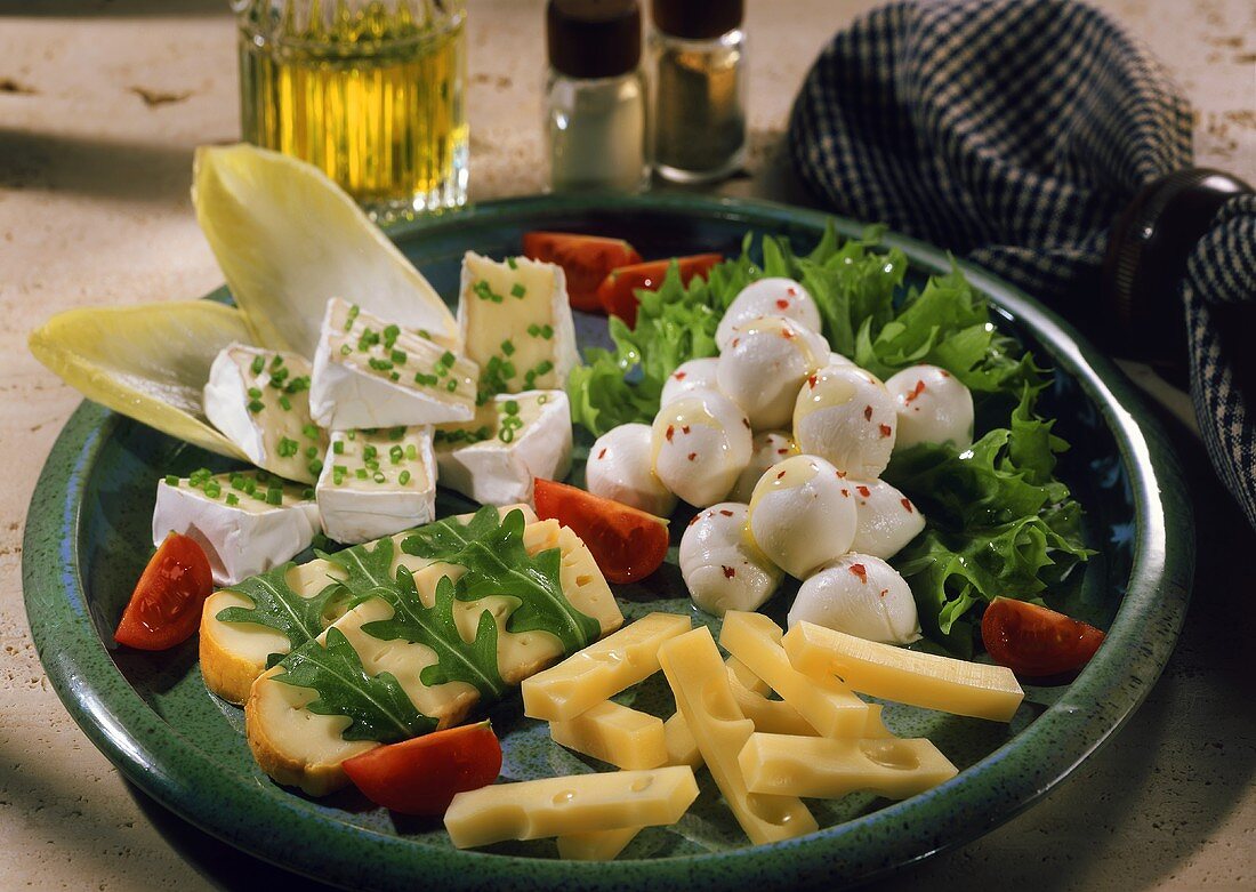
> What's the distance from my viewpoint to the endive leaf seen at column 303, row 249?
Approximately 64.0 cm.
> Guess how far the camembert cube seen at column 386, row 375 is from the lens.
Approximately 57.4 cm.
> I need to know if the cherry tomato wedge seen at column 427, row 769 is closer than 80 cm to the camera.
Yes.
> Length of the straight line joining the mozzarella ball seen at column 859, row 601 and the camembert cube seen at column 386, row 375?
Approximately 14.2 cm.
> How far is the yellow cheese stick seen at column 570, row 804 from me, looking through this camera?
Approximately 46.3 cm.
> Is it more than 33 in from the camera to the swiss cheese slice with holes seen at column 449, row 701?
No.
